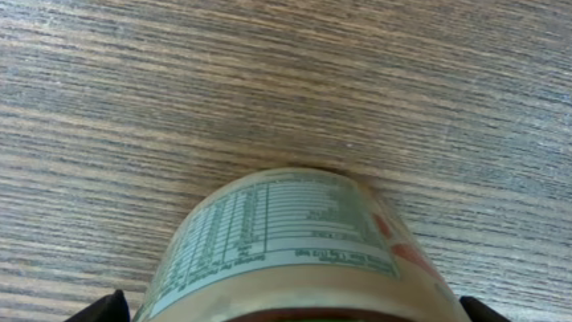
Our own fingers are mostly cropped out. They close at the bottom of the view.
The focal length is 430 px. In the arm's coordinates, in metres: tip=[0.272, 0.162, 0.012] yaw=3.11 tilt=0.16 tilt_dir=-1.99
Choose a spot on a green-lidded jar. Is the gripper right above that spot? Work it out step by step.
Green-lidded jar: pixel (301, 306)
Spot straight below the gripper: (284, 262)
Offset right in the image ~ 0.000 m
Offset up in the image ~ 0.025 m, ignoring height (the point only appears below the landing spot because of the viewpoint)
Image right, in the arm's axes = (cos(yaw), sin(yaw)) = (cos(3.11), sin(3.11)) = (-1.000, 0.032)
Image up, in the arm's axes = (-sin(yaw), cos(yaw)) = (-0.032, -1.000)
Move = offset right * image right + offset up * image up = 0.000 * (-1.000, 0.032) + 0.025 * (-0.032, -1.000) = (-0.001, -0.025) m
New position = tip + move = (0.272, 0.162) + (-0.001, -0.025) = (0.271, 0.137) m
Length of the move = sqrt((-0.001)**2 + (-0.025)**2) = 0.025 m
Lined up (within 0.02 m)? 0.025 >= 0.02, so no
